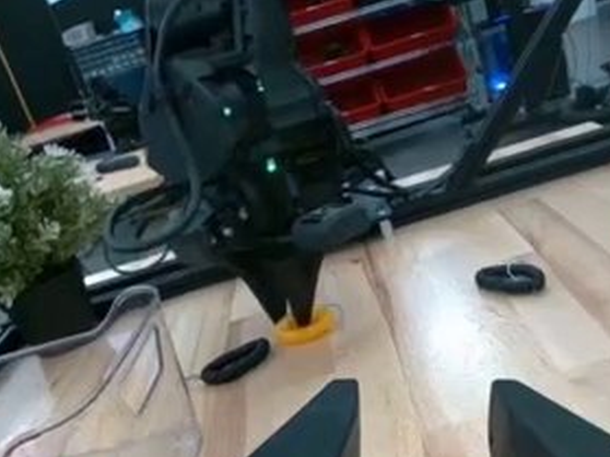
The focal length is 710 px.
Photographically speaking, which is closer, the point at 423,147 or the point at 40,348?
the point at 40,348

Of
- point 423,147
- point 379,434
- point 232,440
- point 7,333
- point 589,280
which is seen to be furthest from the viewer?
point 423,147

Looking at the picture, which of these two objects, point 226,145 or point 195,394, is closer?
point 226,145

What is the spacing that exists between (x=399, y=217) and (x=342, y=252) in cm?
7.8

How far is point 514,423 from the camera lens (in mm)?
87

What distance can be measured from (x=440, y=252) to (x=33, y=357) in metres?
0.418

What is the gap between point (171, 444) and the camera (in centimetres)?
48.8

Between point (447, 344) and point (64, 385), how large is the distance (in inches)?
13.87

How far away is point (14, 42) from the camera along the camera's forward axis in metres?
4.047

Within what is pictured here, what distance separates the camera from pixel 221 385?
1.795ft

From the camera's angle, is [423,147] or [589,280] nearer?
[589,280]

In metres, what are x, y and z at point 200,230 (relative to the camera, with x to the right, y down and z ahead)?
(-0.075, 0.002, 0.526)

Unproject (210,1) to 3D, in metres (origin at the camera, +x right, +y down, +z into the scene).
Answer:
(-0.064, -0.157, 0.513)

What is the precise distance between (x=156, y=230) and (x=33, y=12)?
390.0 centimetres

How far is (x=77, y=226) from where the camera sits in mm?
678

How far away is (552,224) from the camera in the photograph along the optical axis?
64.3 cm

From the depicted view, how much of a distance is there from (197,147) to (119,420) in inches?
8.55

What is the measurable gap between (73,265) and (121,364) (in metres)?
0.126

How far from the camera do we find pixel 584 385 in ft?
1.308

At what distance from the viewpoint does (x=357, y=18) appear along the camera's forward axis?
140.44 inches

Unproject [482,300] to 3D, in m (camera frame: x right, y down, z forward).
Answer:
(0.138, 0.056, 0.539)

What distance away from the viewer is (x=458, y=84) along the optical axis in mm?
3626

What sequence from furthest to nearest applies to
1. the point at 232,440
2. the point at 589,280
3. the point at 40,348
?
the point at 40,348 → the point at 589,280 → the point at 232,440
